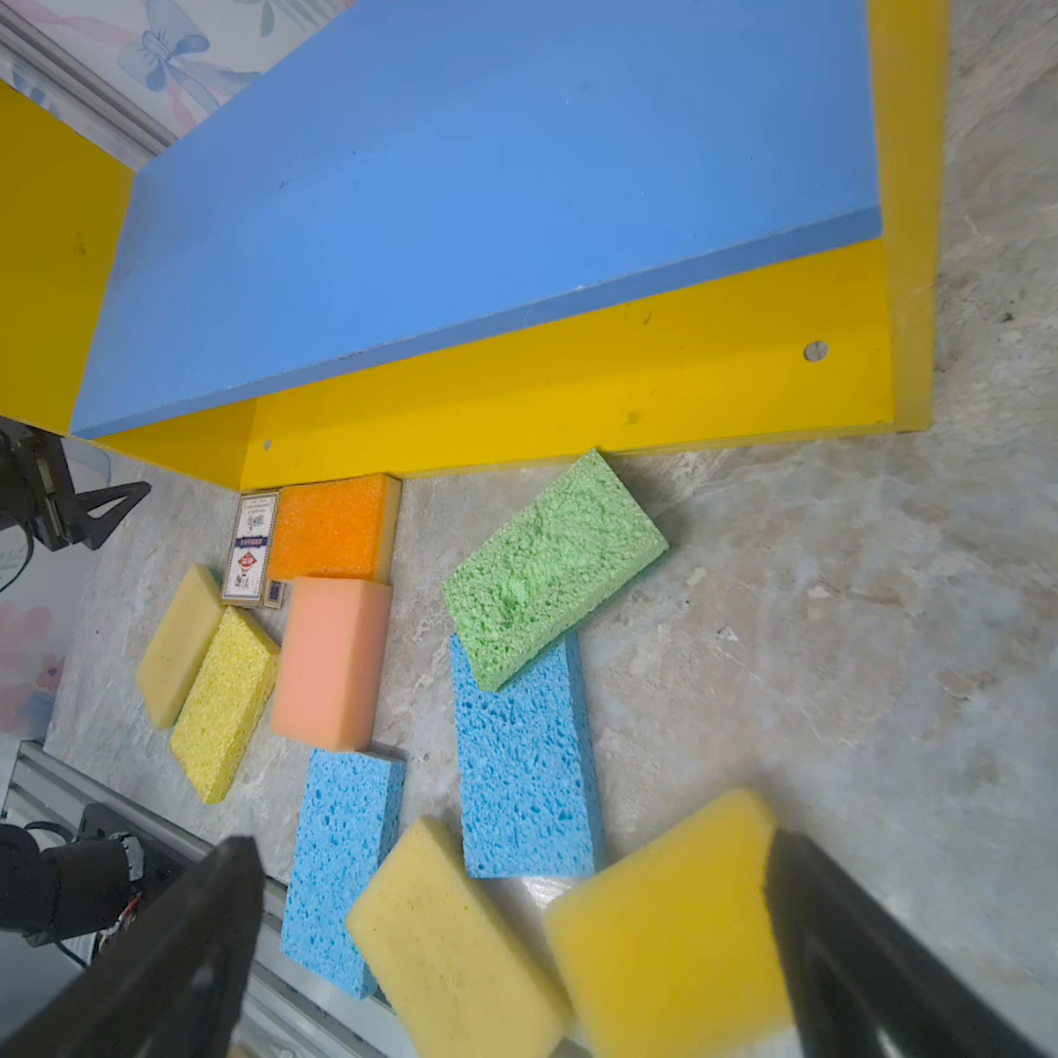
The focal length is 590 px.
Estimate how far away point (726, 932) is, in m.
0.230
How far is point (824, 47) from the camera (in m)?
0.156
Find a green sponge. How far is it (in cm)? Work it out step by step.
Pixel: (571, 548)
Opposite edges: (461, 640), (632, 497)
Size in the image = √((632 - 461)² + (640 - 497)²) = 223 px
True size ≈ 11.4 cm
Depth = focal length · true size / size in the image = 590 · 11.4 / 223 = 30.2 cm
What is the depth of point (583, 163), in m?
0.197
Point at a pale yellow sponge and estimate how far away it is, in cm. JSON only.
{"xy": [472, 994], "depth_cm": 28.7}
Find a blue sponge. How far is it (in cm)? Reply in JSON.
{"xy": [525, 743], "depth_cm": 30.8}
